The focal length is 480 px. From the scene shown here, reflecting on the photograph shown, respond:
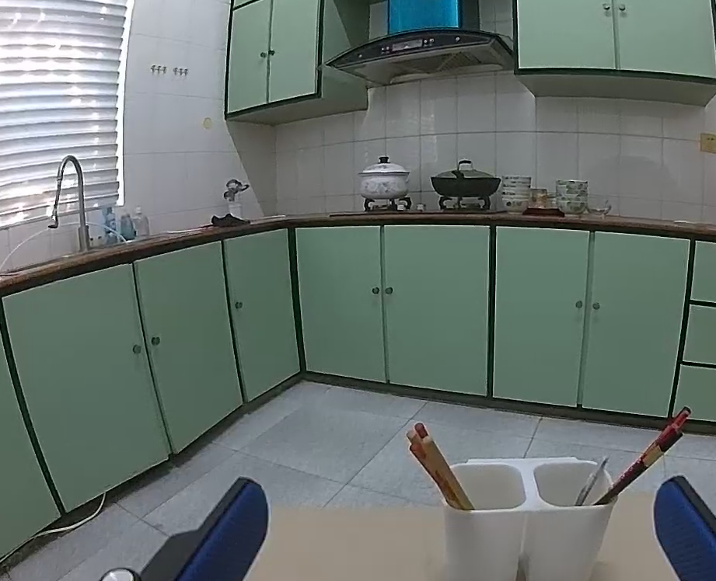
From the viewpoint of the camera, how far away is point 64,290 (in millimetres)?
1246

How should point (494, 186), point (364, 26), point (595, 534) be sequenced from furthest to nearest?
1. point (364, 26)
2. point (494, 186)
3. point (595, 534)

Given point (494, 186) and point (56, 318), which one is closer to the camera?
point (56, 318)

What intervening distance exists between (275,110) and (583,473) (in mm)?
2415

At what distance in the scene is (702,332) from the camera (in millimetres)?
1360

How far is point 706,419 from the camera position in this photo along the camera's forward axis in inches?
54.74

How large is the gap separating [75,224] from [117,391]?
76.1 centimetres

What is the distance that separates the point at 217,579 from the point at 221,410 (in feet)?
6.101

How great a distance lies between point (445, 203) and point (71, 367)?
1.616 metres

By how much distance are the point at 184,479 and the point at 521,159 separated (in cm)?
198.0

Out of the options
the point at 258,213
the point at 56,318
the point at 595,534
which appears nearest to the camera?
the point at 595,534

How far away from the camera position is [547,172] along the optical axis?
207.7 cm

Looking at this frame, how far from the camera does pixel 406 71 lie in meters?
2.202

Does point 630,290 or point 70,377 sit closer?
point 70,377

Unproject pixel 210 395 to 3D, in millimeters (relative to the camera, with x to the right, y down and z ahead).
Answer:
(-588, 388, 1775)

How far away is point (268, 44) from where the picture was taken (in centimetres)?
222.1

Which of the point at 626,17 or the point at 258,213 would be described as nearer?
the point at 626,17

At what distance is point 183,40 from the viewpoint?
211.9 centimetres

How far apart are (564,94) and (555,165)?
351mm

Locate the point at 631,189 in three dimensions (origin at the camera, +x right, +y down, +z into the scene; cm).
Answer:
(120.7, -49.6, 188.0)

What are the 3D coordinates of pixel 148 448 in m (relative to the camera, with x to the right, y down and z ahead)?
(-0.753, 0.511, 1.490)

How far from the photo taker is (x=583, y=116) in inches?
76.18

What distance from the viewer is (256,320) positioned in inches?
80.49
